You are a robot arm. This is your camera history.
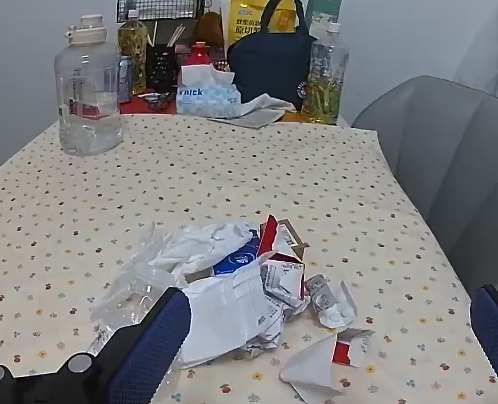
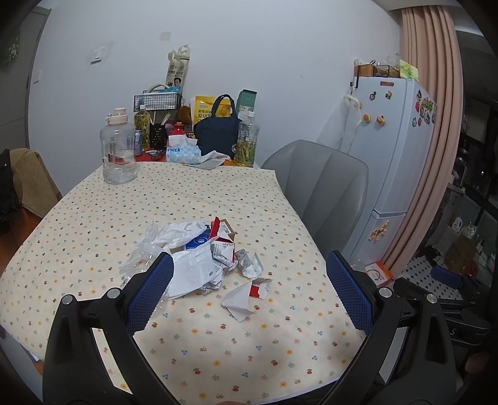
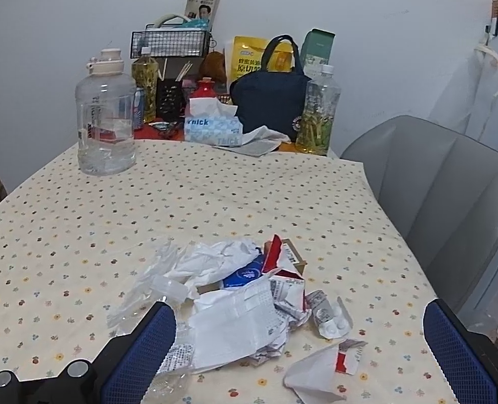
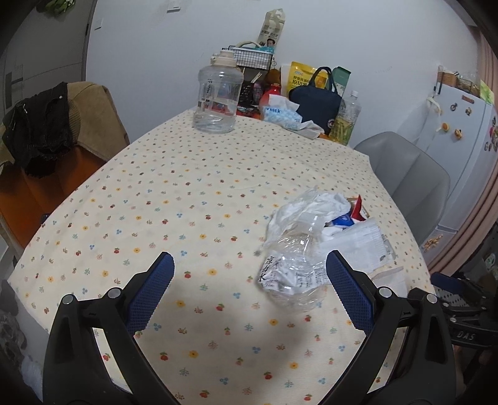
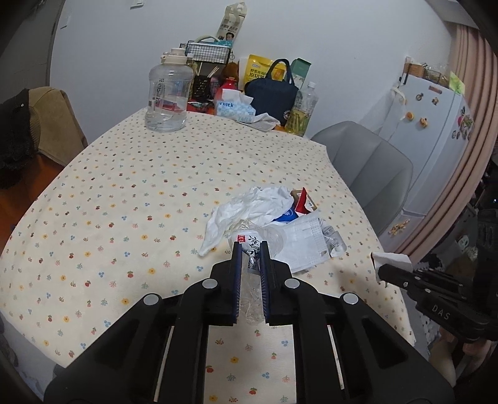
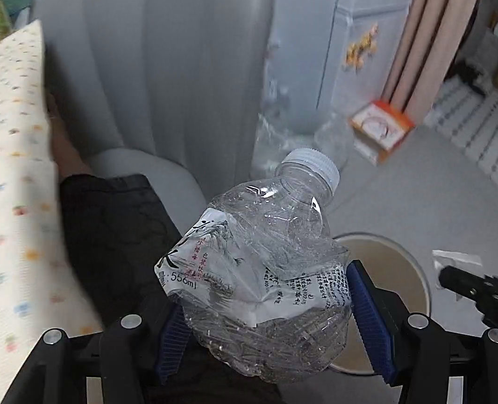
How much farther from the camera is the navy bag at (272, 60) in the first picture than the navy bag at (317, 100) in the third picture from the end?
0.115 m.

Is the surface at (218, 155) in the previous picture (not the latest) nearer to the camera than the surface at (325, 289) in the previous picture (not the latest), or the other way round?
The surface at (325, 289) in the previous picture (not the latest).

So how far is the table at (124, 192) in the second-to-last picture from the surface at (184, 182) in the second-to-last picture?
0.104 m.

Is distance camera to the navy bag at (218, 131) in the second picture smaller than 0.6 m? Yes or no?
No.

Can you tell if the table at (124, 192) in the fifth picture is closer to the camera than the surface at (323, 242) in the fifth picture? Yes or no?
No.

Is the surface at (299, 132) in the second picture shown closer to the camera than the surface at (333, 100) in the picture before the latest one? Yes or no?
No.

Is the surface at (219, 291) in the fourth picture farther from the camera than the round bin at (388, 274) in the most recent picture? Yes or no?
No.

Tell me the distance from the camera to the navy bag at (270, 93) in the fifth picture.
0.688 m.

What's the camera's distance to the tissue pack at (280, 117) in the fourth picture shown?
0.616 m.

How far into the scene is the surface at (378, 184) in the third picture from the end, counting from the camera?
0.477 m.

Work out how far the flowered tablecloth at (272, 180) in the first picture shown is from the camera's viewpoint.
0.513 m.

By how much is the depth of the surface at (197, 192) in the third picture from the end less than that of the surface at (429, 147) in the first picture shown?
0.427 m.

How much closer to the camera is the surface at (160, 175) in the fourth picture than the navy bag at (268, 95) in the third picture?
0.494 m.

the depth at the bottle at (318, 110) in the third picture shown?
0.726 m.

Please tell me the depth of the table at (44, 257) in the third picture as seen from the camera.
0.322 m.

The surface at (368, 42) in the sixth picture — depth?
0.778 m.

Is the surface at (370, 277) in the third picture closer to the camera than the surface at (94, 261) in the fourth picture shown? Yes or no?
No.

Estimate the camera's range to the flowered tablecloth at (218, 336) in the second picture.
0.190 m.

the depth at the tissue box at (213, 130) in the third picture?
0.708 m.

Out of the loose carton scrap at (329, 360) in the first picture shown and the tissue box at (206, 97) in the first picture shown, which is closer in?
The loose carton scrap.

